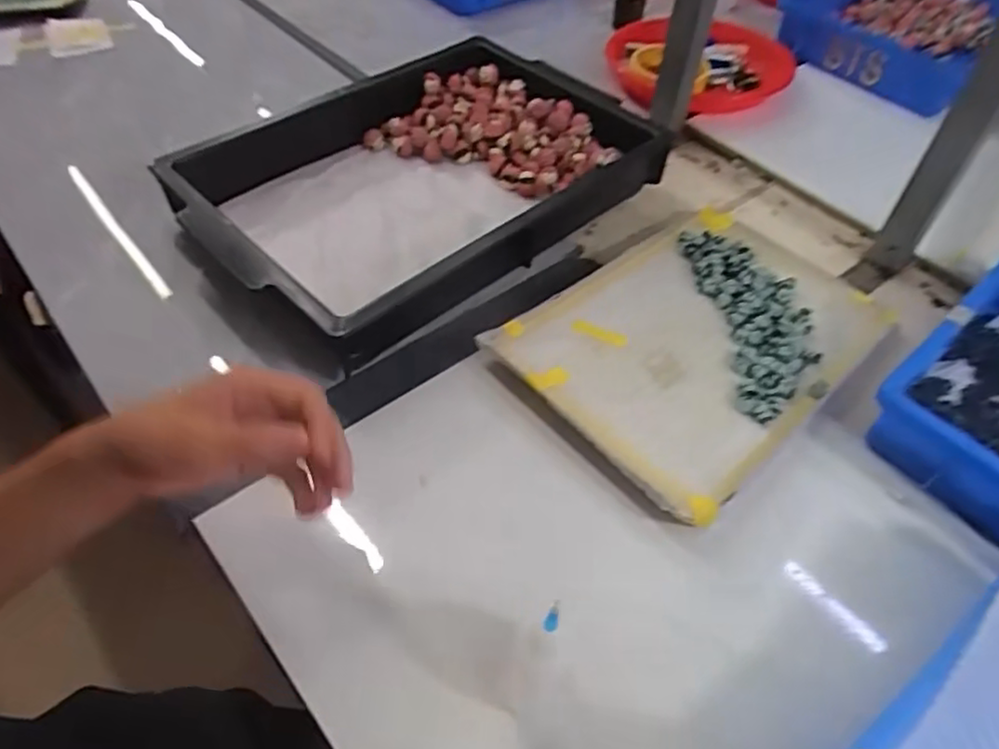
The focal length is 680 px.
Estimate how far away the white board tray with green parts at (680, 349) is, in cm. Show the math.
Endpoints: (498, 327), (713, 520)
Actual size: about 23.2 cm
Size in pixels = sqrt((713 - 498)^2 + (520 - 327)^2) = 289 px
Depth = focal length * actual size / size in pixels = 680 * 23.2 / 289 = 54.6 cm
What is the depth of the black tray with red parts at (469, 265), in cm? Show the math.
Endpoints: (153, 170), (668, 138)
Actual size: about 46.5 cm
Size in pixels = sqrt((668 - 153)^2 + (170 - 138)^2) = 516 px
Depth = focal length * actual size / size in pixels = 680 * 46.5 / 516 = 61.3 cm
